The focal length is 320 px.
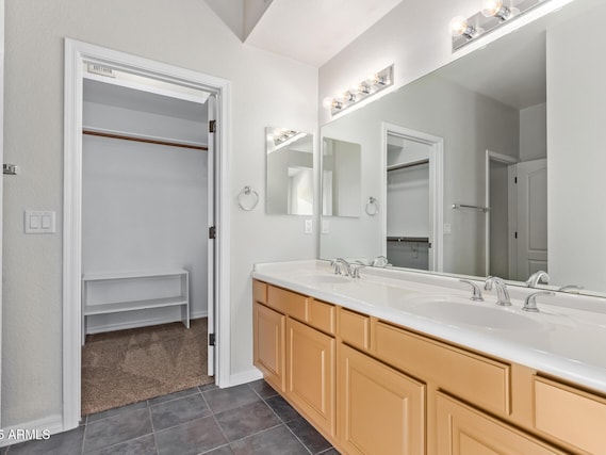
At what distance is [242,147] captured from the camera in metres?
2.29

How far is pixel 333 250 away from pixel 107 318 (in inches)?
104

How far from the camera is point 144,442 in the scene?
1651 mm

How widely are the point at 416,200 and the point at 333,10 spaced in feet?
4.17

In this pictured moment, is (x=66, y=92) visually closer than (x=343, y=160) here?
Yes

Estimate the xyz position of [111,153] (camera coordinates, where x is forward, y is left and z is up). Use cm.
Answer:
(352, 206, 79)

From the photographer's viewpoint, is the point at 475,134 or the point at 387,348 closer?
the point at 387,348

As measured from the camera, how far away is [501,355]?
80 cm

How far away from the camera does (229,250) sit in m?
2.22

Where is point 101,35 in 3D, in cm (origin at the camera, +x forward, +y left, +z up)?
(186, 115, 109)

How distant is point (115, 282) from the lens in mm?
3514

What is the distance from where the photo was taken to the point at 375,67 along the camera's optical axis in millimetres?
2061

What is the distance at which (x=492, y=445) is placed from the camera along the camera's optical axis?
0.83 meters

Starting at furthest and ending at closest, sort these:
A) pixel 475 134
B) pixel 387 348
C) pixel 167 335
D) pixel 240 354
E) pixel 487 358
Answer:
pixel 167 335 > pixel 240 354 > pixel 475 134 > pixel 387 348 > pixel 487 358

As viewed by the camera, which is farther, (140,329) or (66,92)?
(140,329)

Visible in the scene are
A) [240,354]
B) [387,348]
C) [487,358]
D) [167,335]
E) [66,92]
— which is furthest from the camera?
[167,335]

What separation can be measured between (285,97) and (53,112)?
145 cm

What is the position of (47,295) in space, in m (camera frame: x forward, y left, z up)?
(1.75, 1.36, -0.36)

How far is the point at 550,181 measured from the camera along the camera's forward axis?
119 centimetres

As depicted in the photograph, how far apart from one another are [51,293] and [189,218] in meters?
2.24

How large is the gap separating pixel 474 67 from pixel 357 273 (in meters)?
1.26

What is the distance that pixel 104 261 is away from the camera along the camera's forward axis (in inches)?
137

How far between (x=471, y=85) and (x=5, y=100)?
2.32 m
